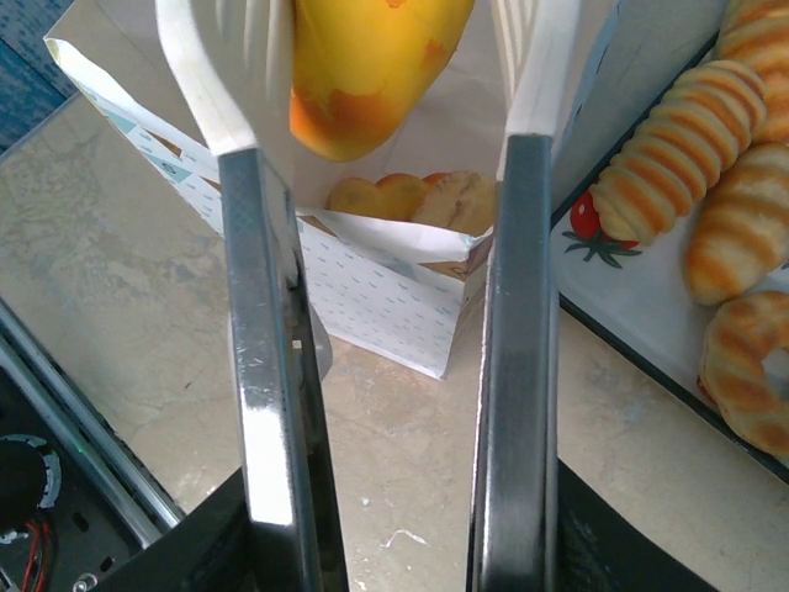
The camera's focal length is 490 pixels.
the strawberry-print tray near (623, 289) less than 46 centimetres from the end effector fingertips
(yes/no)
yes

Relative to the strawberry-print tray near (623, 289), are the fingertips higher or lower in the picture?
lower

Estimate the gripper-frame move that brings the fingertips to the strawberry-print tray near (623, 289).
16.0 centimetres right, 8.5 centimetres down, 24.1 centimetres forward

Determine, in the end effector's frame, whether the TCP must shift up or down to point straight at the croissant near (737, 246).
down

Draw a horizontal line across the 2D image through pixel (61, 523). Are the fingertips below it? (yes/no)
no

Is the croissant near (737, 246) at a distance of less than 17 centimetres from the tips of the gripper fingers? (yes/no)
no

